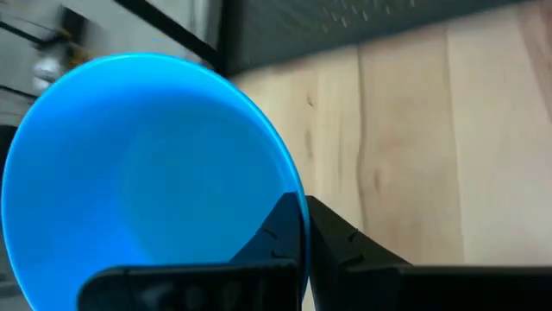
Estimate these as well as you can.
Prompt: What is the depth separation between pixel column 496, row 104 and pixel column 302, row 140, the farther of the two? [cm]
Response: 5.8

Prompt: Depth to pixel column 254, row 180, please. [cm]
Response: 13.4

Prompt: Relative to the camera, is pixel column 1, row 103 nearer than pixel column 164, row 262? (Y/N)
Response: N.

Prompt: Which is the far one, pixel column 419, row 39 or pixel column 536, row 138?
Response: pixel column 419, row 39

